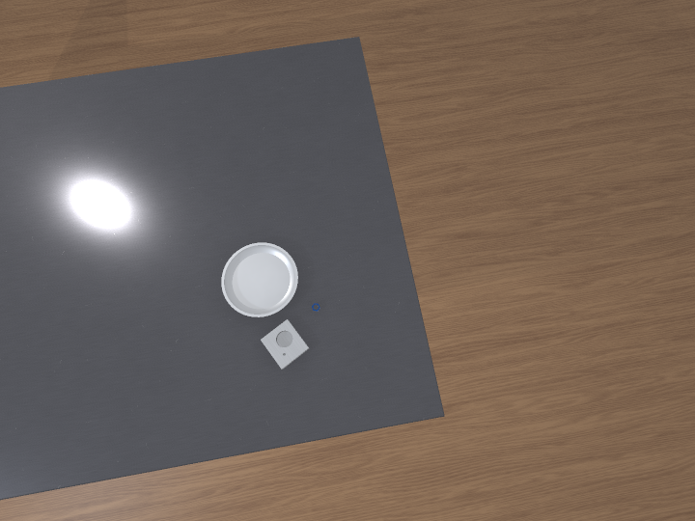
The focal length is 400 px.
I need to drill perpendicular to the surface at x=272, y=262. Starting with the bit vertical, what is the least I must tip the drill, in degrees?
0 degrees

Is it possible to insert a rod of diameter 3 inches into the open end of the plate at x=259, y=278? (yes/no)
yes

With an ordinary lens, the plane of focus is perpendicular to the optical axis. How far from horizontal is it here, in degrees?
16 degrees

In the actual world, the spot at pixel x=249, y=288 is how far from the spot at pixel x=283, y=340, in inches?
4 inches

